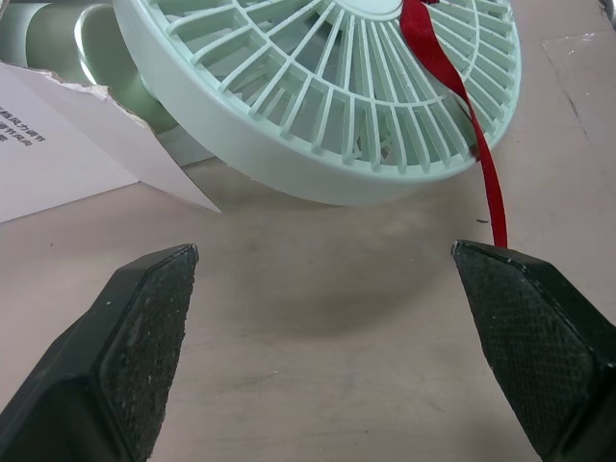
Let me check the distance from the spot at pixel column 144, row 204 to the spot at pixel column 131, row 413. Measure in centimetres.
14.5 cm.

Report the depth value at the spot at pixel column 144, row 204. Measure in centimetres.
18.9 cm.

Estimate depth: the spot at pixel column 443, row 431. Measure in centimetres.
12.0 cm.

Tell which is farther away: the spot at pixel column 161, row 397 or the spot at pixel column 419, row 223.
The spot at pixel column 419, row 223.

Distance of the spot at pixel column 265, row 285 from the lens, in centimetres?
15.6 cm.

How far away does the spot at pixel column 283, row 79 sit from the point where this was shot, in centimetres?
9.8 cm.

